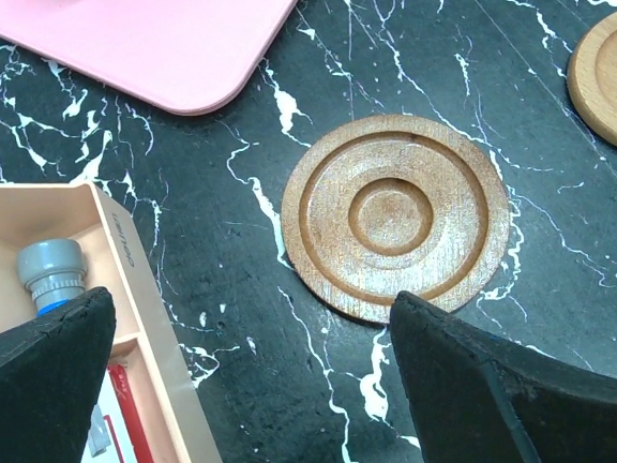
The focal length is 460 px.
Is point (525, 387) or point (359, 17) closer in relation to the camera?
point (525, 387)

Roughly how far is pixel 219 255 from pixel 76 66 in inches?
6.05

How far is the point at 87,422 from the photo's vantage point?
0.120 m

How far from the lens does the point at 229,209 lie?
0.827 ft

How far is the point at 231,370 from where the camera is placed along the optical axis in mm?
225

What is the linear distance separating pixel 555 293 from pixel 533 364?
0.503 feet

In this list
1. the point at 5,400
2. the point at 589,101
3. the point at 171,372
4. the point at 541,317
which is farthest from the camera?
the point at 589,101

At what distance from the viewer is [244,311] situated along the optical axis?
23.4cm

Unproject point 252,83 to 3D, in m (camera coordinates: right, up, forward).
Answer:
(-0.034, 0.088, 0.276)

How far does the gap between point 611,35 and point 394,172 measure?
0.135 meters

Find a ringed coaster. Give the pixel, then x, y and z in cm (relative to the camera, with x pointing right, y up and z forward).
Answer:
(396, 213), at (4.4, 0.9, 24.0)

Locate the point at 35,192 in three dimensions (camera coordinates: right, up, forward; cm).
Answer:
(-12.8, 1.8, 20.5)

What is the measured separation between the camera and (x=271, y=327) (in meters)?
0.231

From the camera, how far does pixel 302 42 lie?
0.282 m

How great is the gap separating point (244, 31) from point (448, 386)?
0.247m

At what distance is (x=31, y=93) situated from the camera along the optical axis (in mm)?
288

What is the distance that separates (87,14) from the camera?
0.301m

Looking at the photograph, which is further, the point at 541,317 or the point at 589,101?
the point at 589,101
